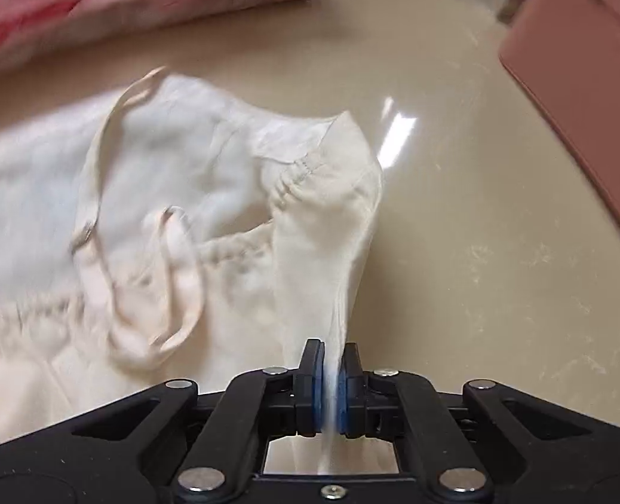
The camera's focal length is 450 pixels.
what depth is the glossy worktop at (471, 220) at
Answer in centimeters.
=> 19.1
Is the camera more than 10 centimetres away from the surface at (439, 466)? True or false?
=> False
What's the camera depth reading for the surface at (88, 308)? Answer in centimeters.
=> 14.7
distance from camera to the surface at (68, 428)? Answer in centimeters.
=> 6.7
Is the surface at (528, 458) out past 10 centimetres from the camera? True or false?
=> False
